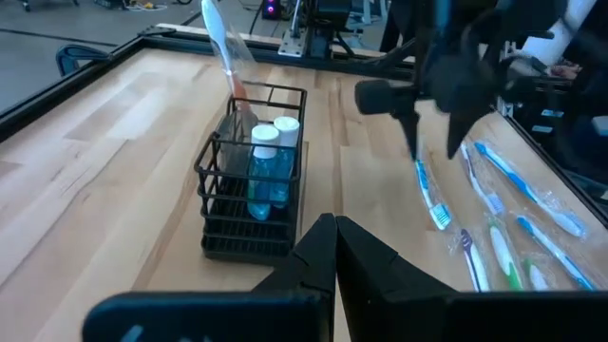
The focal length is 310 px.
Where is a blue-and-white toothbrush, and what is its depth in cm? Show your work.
Position in the image: (566, 219)
Endpoints: (476, 148), (583, 234)
Size in the image = sqrt((583 - 476)**2 + (234 - 148)**2) = 137 px
Actual size ~ 17.7 cm
Depth = focal length * actual size / size in the image = 310 * 17.7 / 137 = 40.1 cm
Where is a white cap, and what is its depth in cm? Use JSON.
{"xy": [286, 123], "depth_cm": 26.3}
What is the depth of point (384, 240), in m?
0.32
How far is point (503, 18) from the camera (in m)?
0.25
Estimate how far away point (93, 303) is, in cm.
22.9
